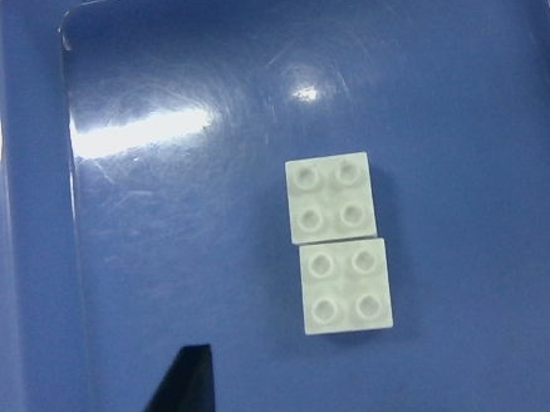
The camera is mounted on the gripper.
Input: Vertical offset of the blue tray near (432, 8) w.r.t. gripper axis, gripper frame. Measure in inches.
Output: up: 4.2
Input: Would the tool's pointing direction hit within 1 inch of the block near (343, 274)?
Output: yes
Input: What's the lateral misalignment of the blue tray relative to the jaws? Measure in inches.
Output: right: 1.1
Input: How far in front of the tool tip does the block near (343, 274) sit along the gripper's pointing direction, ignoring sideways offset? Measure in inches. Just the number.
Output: 2.2
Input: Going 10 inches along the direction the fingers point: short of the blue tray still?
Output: no
